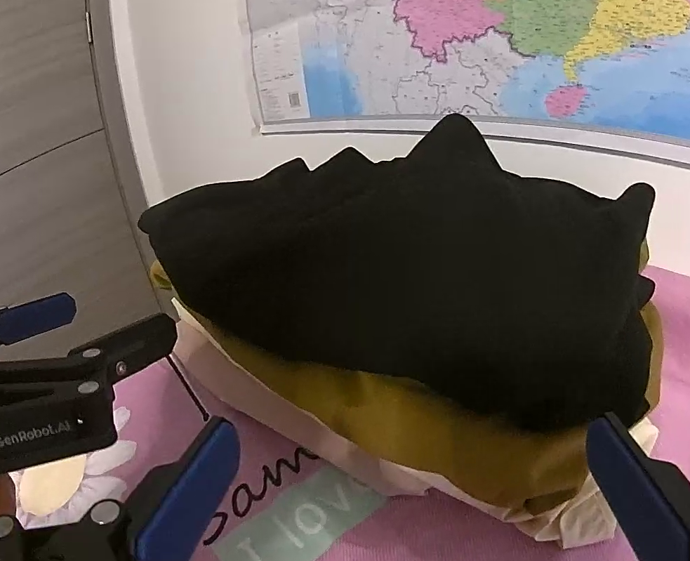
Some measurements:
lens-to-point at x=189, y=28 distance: 26.9in
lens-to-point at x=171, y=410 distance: 10.7in
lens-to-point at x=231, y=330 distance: 9.7in
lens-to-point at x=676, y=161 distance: 9.3in
